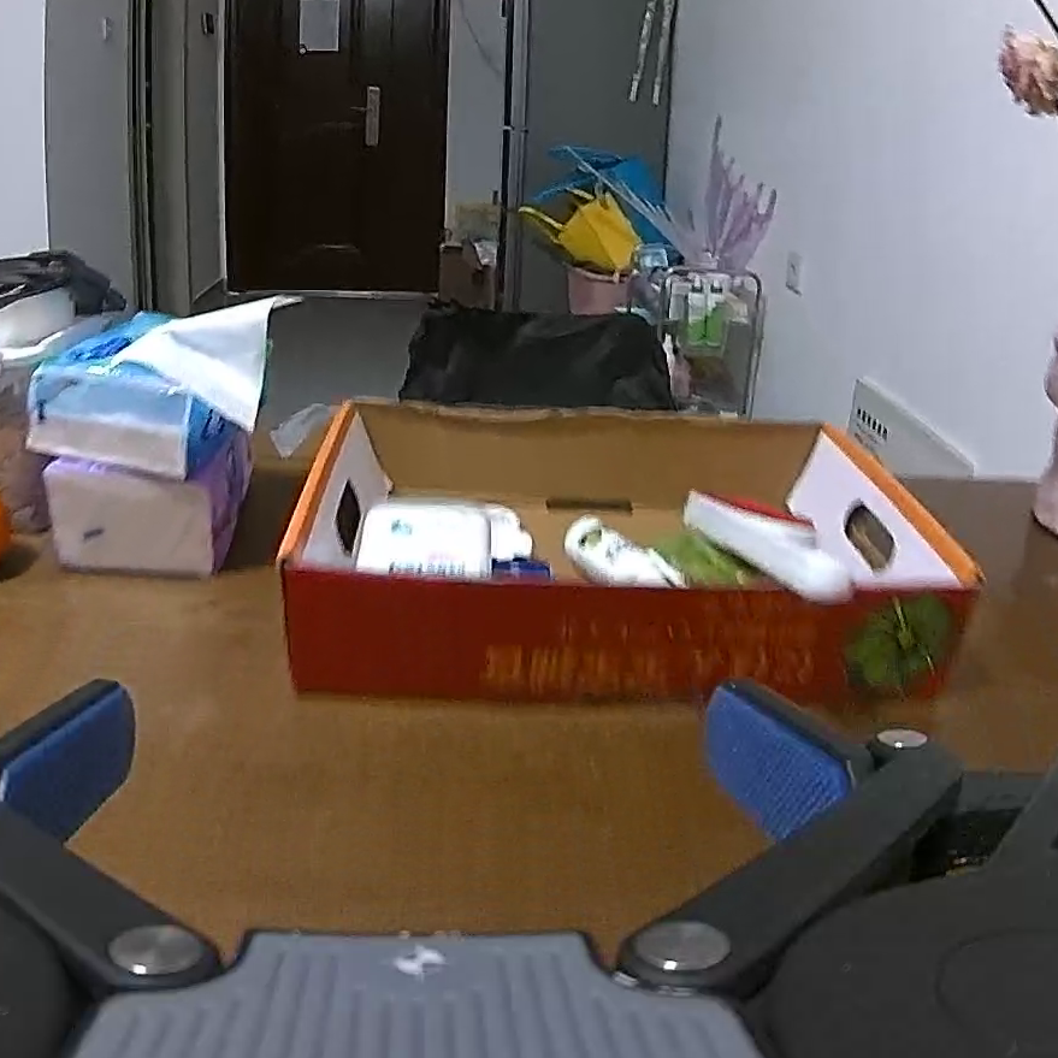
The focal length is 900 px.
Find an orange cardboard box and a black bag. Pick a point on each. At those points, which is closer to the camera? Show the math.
Orange cardboard box: at (563, 638), depth ≈ 38.0 cm
Black bag: at (464, 355), depth ≈ 160.4 cm
Compare the depths: 38.0 < 160.4
Answer: orange cardboard box
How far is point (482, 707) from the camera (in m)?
0.398
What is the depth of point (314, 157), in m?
4.544
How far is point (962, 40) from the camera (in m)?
1.091
